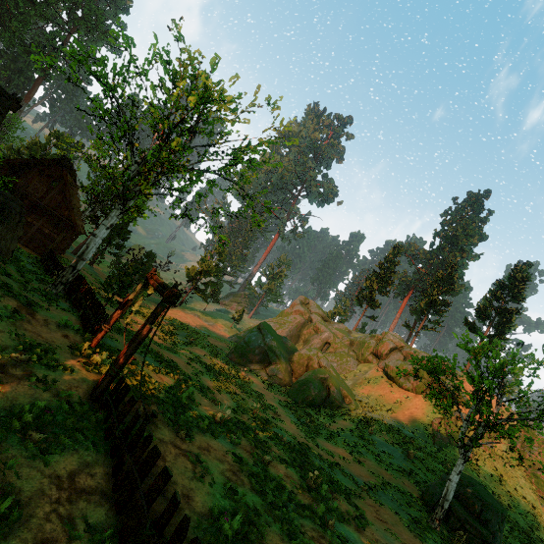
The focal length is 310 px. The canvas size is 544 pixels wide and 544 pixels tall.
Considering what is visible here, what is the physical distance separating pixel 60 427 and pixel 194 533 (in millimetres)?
3772

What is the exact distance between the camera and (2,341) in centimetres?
896

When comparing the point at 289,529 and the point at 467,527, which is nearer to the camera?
the point at 289,529

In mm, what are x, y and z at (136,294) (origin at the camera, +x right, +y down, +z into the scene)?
(-5361, 852, 12334)

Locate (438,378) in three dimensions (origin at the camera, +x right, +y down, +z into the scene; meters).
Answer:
(9.30, 5.93, 17.86)

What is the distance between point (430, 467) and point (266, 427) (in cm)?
1416

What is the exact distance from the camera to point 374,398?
32.6m

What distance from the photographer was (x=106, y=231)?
675 inches

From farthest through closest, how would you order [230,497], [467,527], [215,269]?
1. [215,269]
2. [467,527]
3. [230,497]

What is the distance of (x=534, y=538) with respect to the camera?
21.0 meters

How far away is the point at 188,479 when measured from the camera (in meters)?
8.33

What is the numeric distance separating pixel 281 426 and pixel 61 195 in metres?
26.1

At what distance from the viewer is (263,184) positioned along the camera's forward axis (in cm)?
7935

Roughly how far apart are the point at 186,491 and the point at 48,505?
126 inches

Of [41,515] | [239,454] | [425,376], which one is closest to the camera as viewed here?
[41,515]

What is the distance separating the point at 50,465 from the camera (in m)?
6.27

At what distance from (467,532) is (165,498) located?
16452 millimetres

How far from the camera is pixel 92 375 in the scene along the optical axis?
997cm

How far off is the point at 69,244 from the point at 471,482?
3983 centimetres

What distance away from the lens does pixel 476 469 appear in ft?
83.6

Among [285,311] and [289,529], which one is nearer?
[289,529]

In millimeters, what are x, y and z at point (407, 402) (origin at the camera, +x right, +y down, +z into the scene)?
(13305, 12783, 31523)
